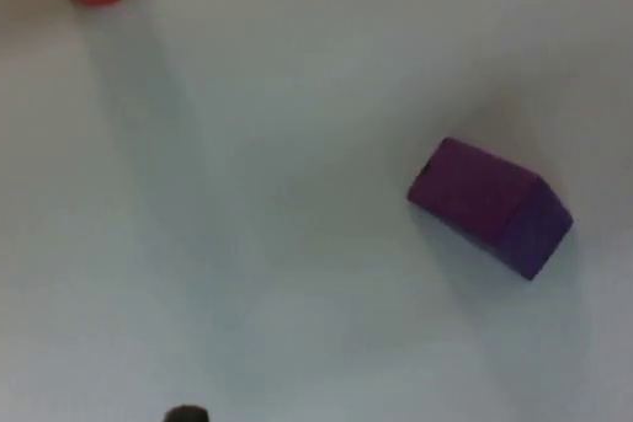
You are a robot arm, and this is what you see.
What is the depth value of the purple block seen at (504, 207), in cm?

~24.8 centimeters

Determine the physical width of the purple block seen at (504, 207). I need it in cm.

~2.8 centimeters

